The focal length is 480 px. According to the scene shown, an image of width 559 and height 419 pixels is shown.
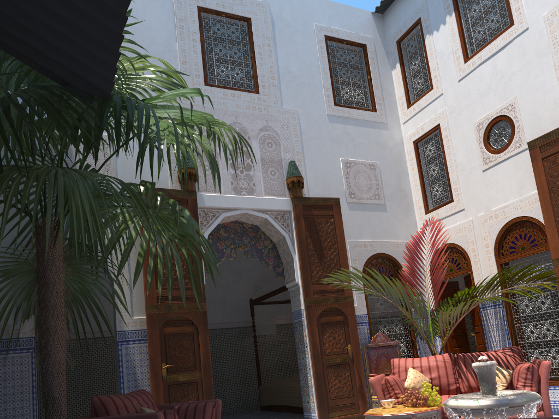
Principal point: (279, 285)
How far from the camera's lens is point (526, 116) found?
4.62m

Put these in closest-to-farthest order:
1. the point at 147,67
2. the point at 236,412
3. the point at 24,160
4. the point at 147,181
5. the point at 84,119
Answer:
the point at 24,160
the point at 84,119
the point at 147,181
the point at 147,67
the point at 236,412

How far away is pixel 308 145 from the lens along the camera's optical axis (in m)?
5.56

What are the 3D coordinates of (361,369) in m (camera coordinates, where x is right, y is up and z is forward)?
(0.88, -0.90, 5.11)

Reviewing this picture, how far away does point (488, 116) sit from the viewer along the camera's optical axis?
5011 mm

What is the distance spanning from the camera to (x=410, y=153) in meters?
6.09

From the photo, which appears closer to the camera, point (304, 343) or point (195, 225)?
point (195, 225)

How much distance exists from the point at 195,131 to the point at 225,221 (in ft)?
5.79

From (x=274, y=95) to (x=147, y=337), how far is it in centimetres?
310

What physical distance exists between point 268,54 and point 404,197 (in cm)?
237

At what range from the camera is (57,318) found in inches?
116

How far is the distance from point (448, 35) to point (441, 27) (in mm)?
184

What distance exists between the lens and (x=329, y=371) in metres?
4.99

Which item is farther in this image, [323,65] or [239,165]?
[323,65]

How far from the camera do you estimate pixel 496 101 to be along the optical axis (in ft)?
16.1

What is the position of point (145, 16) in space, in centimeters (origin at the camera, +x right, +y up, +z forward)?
(-140, 281, 500)

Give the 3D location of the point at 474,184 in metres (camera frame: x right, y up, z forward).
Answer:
(2.12, 1.10, 5.21)

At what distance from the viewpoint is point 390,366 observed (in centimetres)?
531

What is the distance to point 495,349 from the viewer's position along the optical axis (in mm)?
5014

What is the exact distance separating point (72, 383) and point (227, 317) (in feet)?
7.99

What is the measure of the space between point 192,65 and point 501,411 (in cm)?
464

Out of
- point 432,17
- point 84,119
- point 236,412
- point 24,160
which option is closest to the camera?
point 24,160
